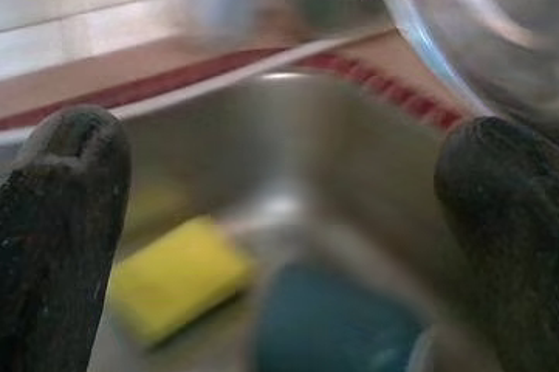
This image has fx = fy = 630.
How long is it, the yellow sponge seen at <181, 275>?
Answer: Based on the photo, the length of the yellow sponge seen at <181, 275> is estimated at 10.0 centimeters.
How wide is the yellow sponge seen at <181, 275> from the gripper's point of view?
Answer: Edge to edge, the yellow sponge seen at <181, 275> spans 7.0 centimeters.
When you look at this photo, can you tell me which of the two, the teal cup seen at <336, 347> or the yellow sponge seen at <181, 275>, is positioned farther away from the camera that took it?
Answer: Of the teal cup seen at <336, 347> and the yellow sponge seen at <181, 275>, the more distant from the viewpoint is the yellow sponge.
